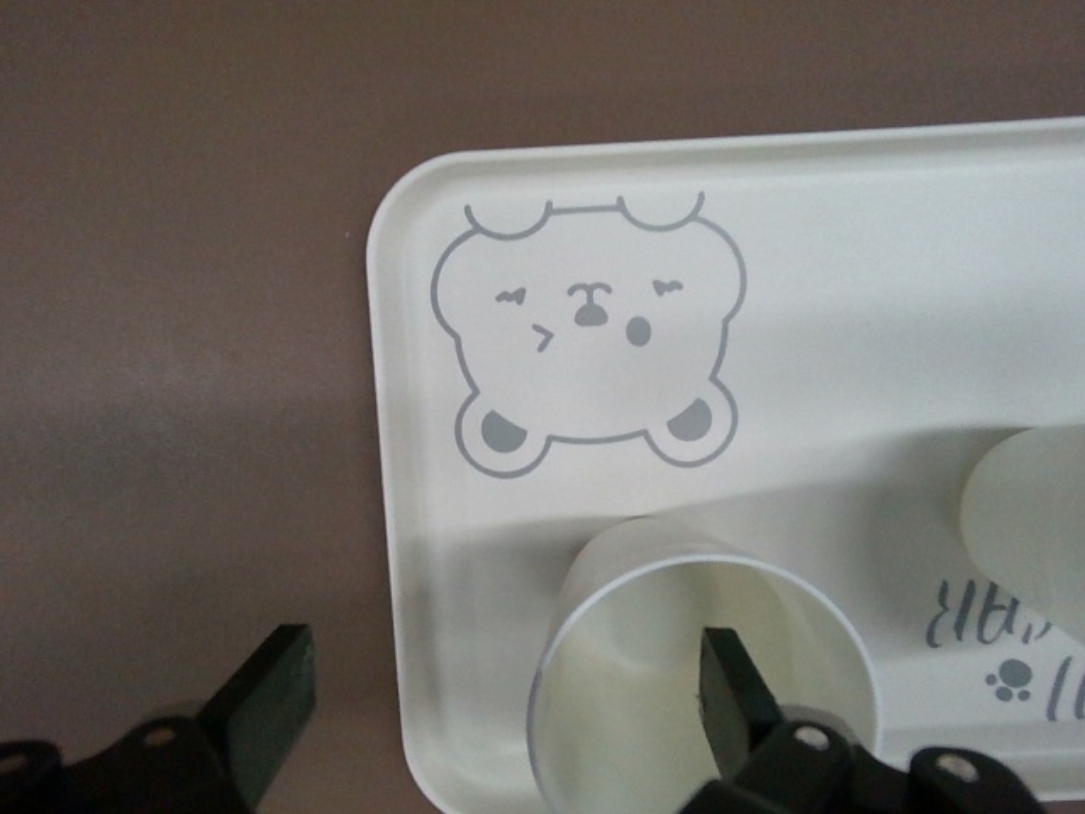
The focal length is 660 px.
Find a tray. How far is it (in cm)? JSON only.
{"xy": [770, 340], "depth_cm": 21.8}
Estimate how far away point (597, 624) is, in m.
0.22
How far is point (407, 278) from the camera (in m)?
0.22
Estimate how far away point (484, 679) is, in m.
0.22
